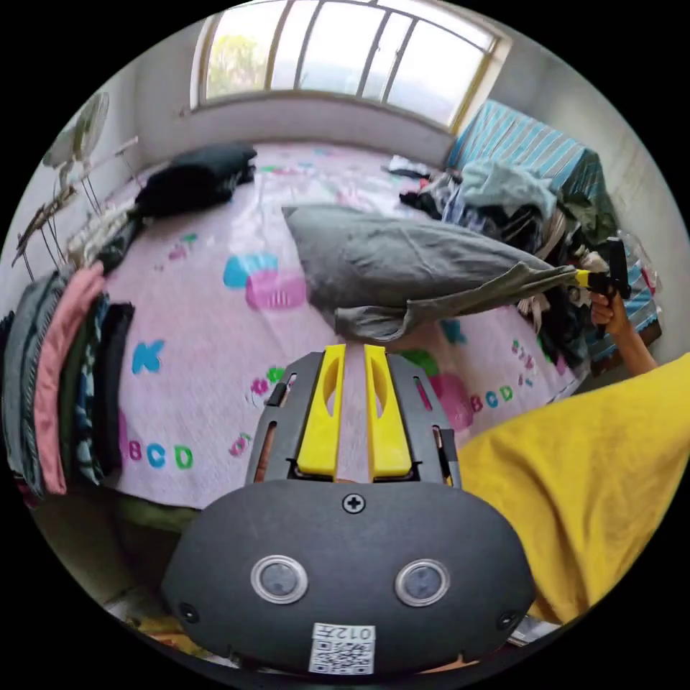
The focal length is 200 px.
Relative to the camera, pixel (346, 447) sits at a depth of 15.1 in.
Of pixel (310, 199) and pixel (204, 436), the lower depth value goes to pixel (204, 436).
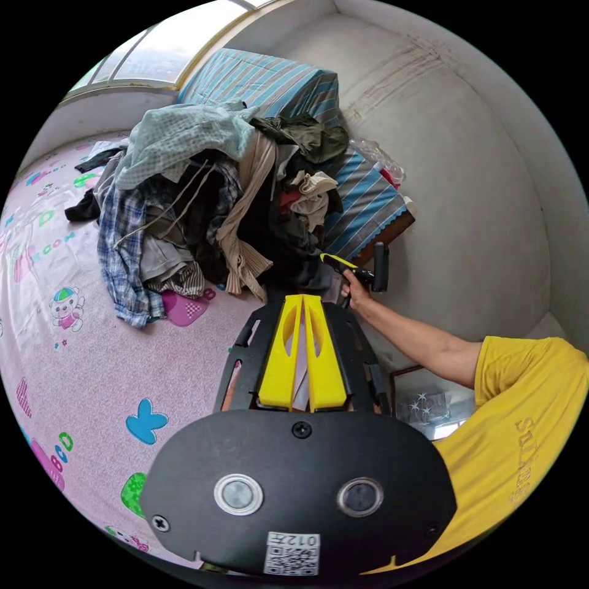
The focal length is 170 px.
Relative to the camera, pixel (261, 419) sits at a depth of 1.9 in.
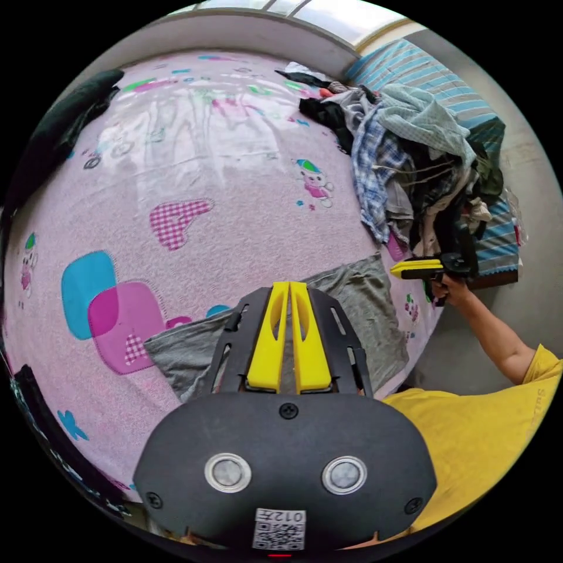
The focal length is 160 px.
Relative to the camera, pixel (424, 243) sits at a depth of 25.2 in.
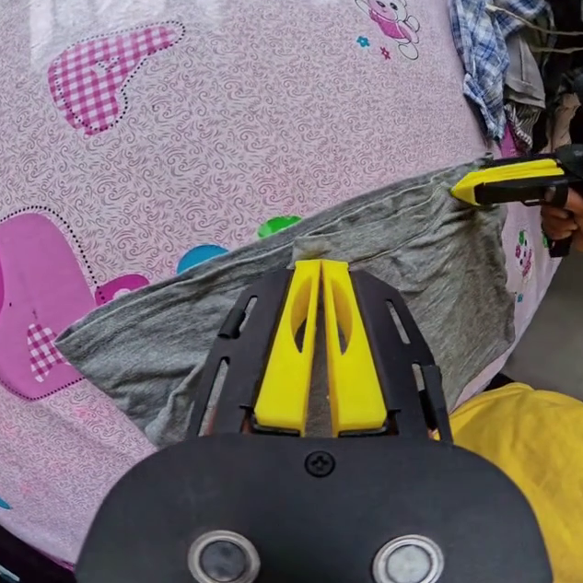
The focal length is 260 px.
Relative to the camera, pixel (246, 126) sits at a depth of 7.9 in.
